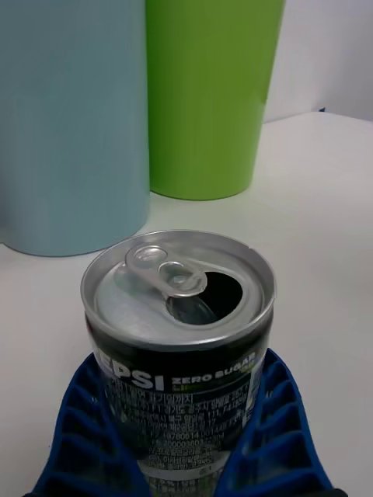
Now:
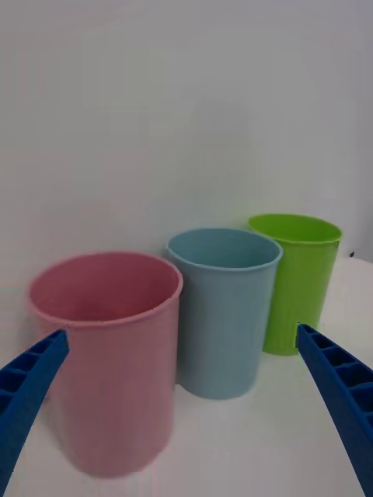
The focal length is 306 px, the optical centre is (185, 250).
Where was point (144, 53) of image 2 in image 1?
out of view
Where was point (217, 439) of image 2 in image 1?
[26, 317]
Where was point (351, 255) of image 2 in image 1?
[321, 111]
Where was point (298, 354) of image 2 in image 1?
[221, 199]
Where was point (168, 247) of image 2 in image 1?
out of view
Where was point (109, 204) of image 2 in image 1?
out of view
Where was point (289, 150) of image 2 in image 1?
out of view
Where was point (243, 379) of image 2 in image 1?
[101, 219]
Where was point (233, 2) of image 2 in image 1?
out of view
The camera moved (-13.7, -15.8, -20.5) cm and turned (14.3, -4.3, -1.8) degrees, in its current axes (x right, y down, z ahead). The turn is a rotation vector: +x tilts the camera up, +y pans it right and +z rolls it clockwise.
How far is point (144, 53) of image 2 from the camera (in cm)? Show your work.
Match in image 1: out of view, so can't triangulate
Depth ≈ 38.3 cm
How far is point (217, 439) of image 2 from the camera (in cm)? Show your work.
Match in image 1: (26, 317)
Lens distortion: small
Without the rotation = (26, 317) rotated by (-14.3, 4.3, 1.8) degrees = (38, 394)
Shift in x = 38 − 217 = -179 px
Pixels from centre = 38 − 185 = -147 px
Depth = (focal length × move right − pixels from centre × move ahead) ÷ shift = (306 × (-13.7) − (-147) × (-20.5)) ÷ (-179) = (-4192.2 − 3013.5) ÷ (-179) = -7205.7 ÷ (-179) = 40.3 cm
